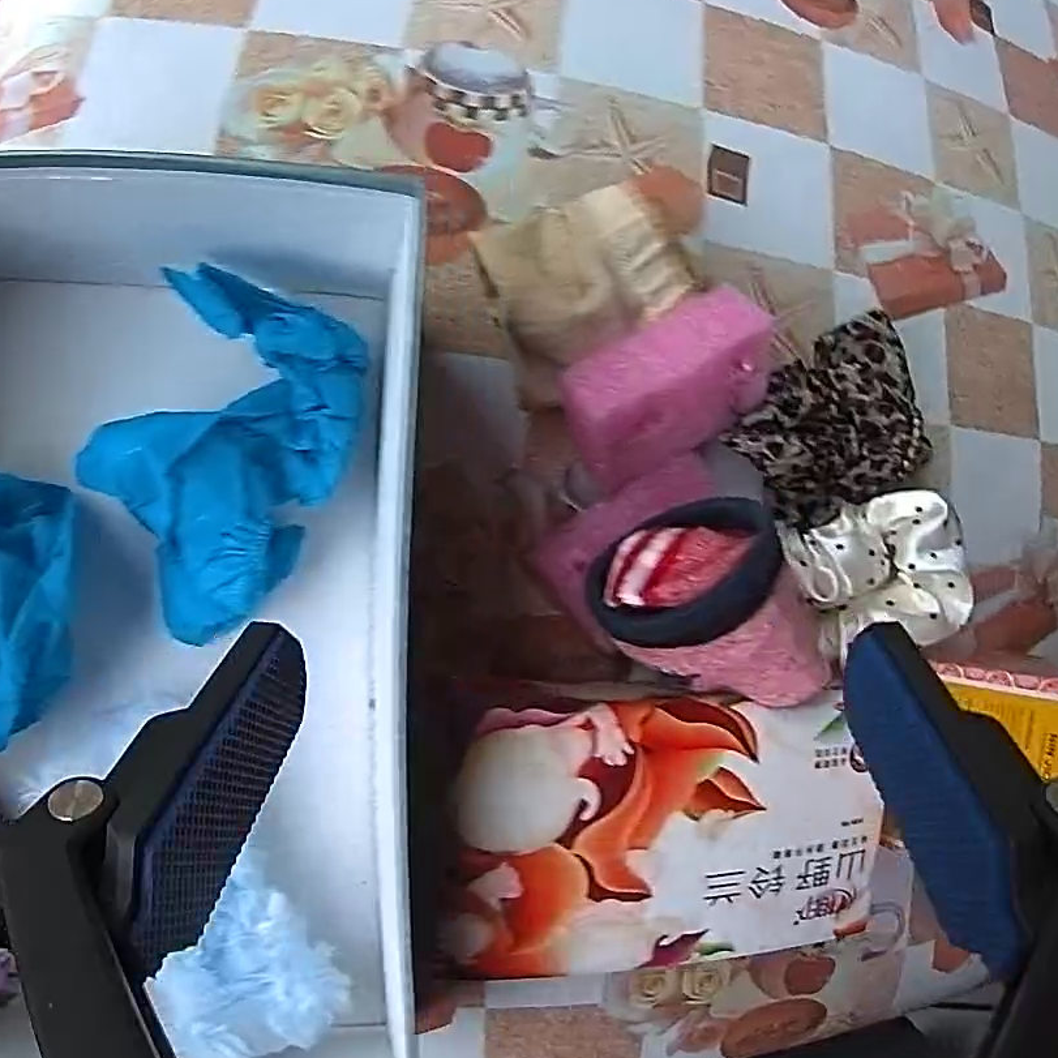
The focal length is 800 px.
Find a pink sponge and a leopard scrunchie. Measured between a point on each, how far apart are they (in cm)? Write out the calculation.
Pink sponge: at (665, 367), depth ≈ 24.7 cm
Leopard scrunchie: at (835, 420), depth ≈ 30.2 cm
Gap across the image ≈ 7.6 cm
Depth gap = 30.2 - 24.7 = 5.5 cm
Total distance = √(gap across the image² + depth gap²) = √(7.6² + 5.5²) = 9.4 cm
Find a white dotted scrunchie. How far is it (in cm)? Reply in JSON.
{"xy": [878, 561], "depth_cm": 25.7}
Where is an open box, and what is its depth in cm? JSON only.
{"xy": [69, 183], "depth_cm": 17.5}
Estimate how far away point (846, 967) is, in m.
0.284
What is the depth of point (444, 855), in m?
0.197
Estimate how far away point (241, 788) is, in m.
0.089
